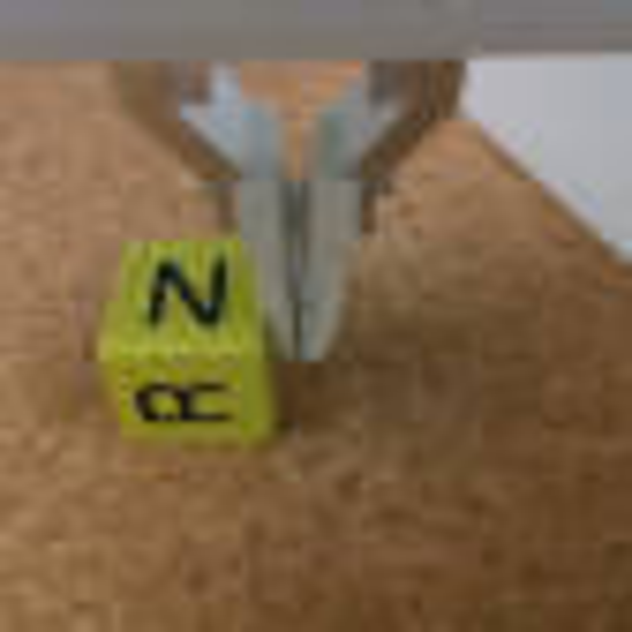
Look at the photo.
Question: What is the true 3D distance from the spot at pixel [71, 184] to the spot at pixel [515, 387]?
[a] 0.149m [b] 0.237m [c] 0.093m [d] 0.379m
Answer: a

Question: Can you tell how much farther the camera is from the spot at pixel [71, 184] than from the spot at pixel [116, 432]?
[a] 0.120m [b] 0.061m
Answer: b

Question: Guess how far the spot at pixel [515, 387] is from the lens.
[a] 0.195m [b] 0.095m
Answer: a

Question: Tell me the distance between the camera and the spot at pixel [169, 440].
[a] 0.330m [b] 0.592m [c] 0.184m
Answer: c

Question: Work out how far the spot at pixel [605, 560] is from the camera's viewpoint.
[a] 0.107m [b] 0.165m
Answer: b

